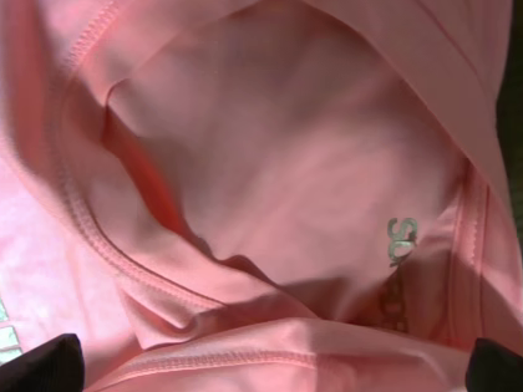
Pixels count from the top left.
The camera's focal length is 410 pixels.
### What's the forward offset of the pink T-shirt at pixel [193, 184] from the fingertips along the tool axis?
Approximately 4.8 centimetres.

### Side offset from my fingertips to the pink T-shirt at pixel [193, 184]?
Left by 2.5 centimetres.

